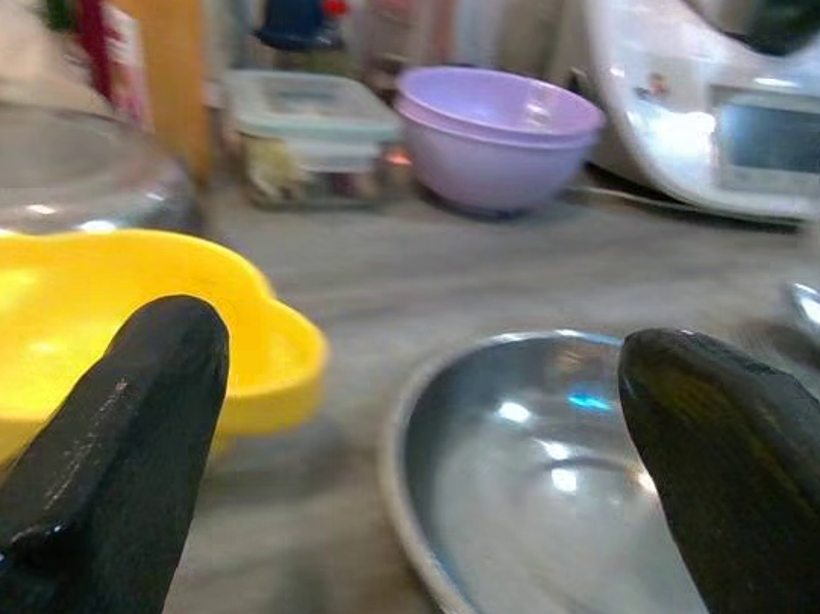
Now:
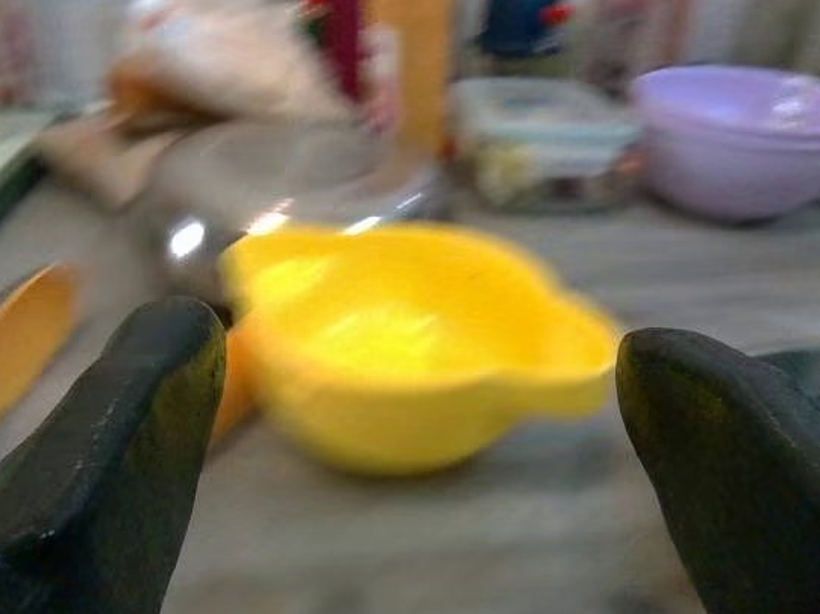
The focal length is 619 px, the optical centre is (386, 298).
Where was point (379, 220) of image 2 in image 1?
[108, 223]
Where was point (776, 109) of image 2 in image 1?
[522, 111]
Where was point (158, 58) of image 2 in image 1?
out of view
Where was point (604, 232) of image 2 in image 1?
[372, 228]
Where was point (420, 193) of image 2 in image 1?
[163, 192]
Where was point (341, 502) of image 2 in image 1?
hidden
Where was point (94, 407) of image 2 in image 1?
on the gripper
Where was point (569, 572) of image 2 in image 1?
[286, 587]
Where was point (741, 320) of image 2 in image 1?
[488, 310]
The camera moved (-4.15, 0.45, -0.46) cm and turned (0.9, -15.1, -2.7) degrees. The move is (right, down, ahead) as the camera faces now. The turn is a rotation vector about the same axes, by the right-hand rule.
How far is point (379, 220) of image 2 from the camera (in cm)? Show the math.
Match in image 1: (108, 223)
Lens distortion: small
Without the rotation = (108, 223) rotated by (-0.9, 15.1, 2.7) degrees = (290, 230)
Shift in x = 290 - 379 = -89 px
Pixels from centre = 290 - 386 = -96 px
Depth = (focal length · move right - pixels from centre · move ahead) / shift = (619 · (-4.15) - (-96) · (-0.46)) / (-89) = (-2568.85 - 44.16) / (-89) = -2613.01 / (-89) = 29.4 cm
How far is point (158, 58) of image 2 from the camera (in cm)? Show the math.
Match in image 1: out of view, so can't triangulate
Estimated depth ≈ 35.1 cm
